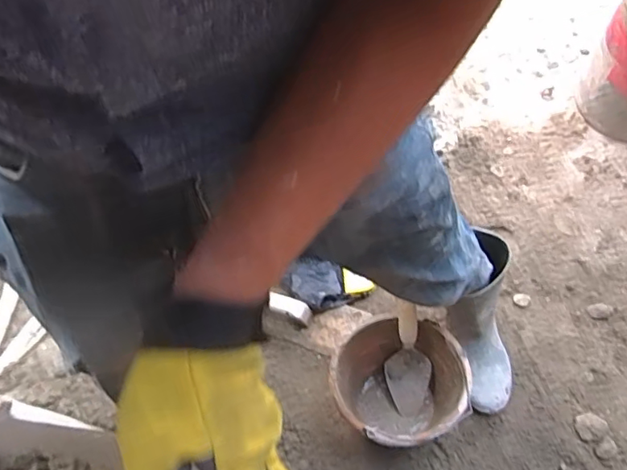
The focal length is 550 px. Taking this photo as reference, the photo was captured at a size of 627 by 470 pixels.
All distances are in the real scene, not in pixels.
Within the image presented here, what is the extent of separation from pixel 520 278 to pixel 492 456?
0.402 metres

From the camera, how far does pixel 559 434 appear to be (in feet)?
3.329

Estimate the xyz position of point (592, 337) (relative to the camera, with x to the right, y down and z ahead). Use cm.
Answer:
(61.5, 22.4, 111.6)

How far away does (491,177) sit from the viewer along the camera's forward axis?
4.320 feet

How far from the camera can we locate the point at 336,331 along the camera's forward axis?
1.186 meters

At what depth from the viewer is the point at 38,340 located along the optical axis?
1236mm

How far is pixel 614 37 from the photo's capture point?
118.4 cm

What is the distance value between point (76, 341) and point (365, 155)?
437mm

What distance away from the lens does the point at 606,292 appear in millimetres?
1167

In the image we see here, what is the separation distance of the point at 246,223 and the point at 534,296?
1.033 m

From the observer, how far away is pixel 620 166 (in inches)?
51.06

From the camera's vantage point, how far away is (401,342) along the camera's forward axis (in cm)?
105.6

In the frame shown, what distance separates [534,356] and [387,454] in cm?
37.3

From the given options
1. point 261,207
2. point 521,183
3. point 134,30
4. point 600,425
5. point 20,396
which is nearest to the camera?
point 134,30

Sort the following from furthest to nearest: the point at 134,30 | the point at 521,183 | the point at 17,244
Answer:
the point at 521,183 → the point at 17,244 → the point at 134,30

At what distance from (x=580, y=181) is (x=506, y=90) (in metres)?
0.333

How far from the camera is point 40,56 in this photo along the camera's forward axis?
26.8cm

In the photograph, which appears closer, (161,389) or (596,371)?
(161,389)

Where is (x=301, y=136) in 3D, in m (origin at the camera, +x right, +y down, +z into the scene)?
(-0.004, -0.049, 0.291)

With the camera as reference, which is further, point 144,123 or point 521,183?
point 521,183

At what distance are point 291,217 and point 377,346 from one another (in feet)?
2.673

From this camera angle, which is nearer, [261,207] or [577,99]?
[261,207]

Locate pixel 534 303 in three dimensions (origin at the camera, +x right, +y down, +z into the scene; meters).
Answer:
(0.499, 0.154, 1.171)
